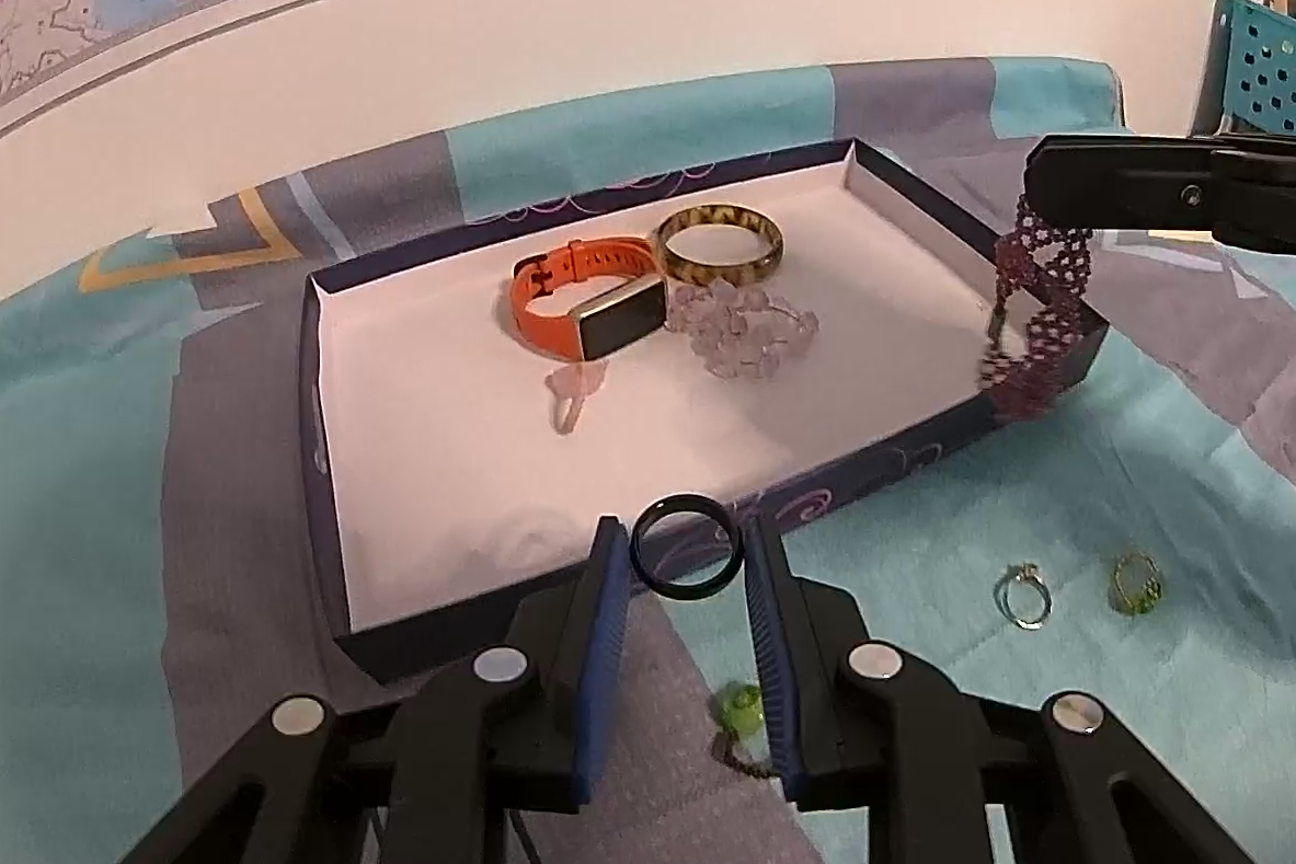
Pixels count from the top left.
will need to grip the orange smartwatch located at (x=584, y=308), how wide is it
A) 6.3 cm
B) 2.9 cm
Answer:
A
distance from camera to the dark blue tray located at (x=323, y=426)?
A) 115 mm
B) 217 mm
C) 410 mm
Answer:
B
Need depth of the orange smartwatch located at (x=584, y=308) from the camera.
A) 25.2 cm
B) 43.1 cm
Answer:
A
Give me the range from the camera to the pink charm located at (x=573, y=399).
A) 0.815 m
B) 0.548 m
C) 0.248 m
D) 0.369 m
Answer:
C
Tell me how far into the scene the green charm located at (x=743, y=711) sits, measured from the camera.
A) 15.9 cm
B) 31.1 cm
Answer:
A
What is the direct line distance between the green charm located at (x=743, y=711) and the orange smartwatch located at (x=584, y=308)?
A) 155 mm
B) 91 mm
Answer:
A
